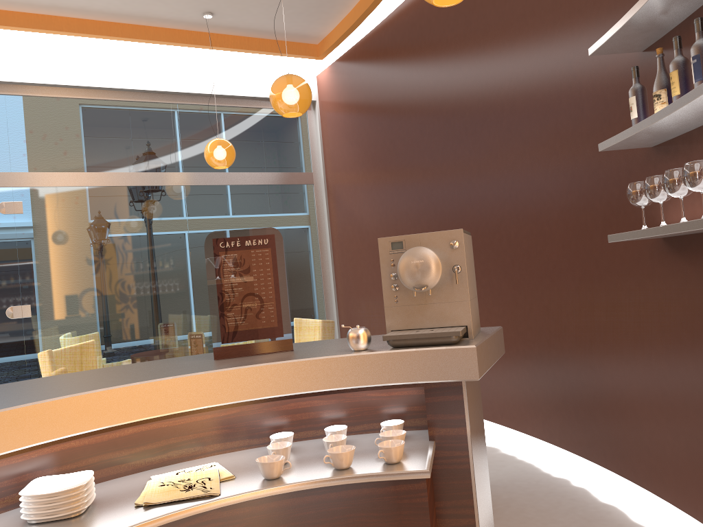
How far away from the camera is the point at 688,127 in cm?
244

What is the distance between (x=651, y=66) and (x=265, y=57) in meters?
4.88

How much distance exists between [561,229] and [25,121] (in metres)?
5.12

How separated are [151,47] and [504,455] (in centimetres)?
513

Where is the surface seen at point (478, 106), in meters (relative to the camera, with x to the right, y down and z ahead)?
(0.96, -1.19, 4.60)

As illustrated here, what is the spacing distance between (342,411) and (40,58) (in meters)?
5.59

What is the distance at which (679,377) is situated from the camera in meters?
2.76

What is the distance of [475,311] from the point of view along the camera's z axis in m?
1.99

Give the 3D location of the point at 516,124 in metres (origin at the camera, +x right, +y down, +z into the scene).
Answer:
(1.12, -0.95, 4.14)

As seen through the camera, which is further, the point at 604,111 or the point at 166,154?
the point at 166,154

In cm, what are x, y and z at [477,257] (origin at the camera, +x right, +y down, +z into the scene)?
(99, -5, 478)

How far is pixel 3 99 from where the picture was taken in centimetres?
586

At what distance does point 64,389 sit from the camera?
1.59 meters

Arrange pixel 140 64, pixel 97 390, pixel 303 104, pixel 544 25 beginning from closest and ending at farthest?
pixel 97 390 < pixel 544 25 < pixel 303 104 < pixel 140 64

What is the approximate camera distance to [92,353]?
499 cm

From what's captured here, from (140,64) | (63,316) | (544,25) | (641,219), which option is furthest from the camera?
(140,64)

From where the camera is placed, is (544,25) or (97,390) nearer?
(97,390)

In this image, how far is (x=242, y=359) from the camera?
1884mm

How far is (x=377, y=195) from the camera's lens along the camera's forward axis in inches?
247

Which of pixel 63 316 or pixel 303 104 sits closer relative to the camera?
pixel 303 104

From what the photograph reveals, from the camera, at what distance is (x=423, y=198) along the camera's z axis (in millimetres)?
5501

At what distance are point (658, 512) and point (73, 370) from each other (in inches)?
165

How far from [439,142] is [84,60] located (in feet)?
12.2
